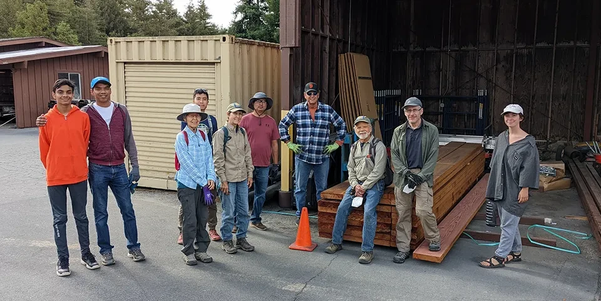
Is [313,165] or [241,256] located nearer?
[241,256]

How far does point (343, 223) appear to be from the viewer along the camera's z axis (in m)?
6.41

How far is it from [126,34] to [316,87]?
2019 inches

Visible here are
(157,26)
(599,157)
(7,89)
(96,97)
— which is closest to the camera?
(96,97)

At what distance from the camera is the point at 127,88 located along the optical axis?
33.2ft

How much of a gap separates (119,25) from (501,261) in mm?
55843

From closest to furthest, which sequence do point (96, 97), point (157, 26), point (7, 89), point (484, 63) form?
point (96, 97)
point (484, 63)
point (7, 89)
point (157, 26)

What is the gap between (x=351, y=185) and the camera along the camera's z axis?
20.7 ft

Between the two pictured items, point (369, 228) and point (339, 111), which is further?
point (339, 111)

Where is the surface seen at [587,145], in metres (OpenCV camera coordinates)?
(7.38, -0.14, 12.56)

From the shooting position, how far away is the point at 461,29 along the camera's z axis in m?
14.6

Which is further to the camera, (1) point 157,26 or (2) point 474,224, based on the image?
(1) point 157,26

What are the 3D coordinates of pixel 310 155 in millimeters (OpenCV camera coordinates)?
(147, 81, 7418)

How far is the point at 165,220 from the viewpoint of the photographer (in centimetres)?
795

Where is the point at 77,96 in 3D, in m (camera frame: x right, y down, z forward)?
(-10.88, -2.65, 23.89)

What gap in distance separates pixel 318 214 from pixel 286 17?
3604 mm

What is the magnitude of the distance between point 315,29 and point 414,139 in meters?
4.36

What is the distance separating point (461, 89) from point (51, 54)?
59.0 ft

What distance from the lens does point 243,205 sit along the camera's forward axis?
21.5ft

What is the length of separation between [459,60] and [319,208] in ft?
31.9

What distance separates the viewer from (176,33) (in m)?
49.3

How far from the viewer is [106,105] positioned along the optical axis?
5820 mm

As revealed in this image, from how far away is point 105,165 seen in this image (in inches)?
227
